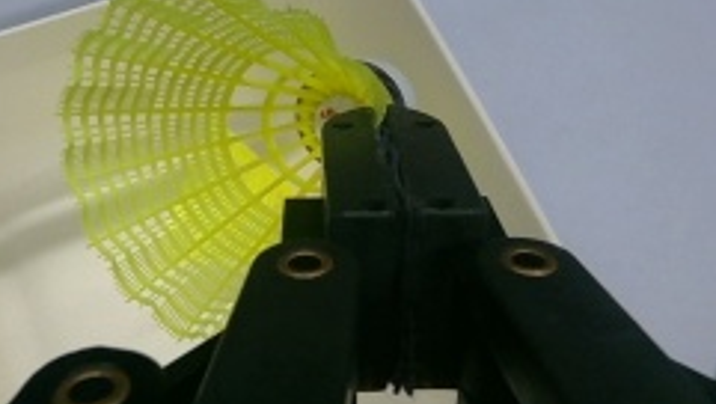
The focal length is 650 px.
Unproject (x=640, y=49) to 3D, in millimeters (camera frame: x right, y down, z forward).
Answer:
(159, -86, 367)

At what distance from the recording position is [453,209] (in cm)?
8.8

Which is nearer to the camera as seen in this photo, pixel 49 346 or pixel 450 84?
pixel 450 84

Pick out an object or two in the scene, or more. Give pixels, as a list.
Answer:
- shuttlecock (185, 164)

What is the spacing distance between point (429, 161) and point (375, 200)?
16 millimetres

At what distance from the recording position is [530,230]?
6.47 inches

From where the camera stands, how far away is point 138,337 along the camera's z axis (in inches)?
10.82

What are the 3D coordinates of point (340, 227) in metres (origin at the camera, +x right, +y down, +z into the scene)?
(-0.002, 0.003, 0.086)

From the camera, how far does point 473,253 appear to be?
82mm

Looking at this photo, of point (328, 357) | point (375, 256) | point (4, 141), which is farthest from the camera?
point (4, 141)

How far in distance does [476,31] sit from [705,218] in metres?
0.154

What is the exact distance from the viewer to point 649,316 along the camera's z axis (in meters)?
0.316

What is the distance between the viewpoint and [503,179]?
0.167 metres

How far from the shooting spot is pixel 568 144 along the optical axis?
341 mm

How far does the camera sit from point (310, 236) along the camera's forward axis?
9.8 centimetres

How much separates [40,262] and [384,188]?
0.236 meters

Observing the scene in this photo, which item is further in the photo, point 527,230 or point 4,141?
point 4,141

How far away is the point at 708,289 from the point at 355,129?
27.7 centimetres
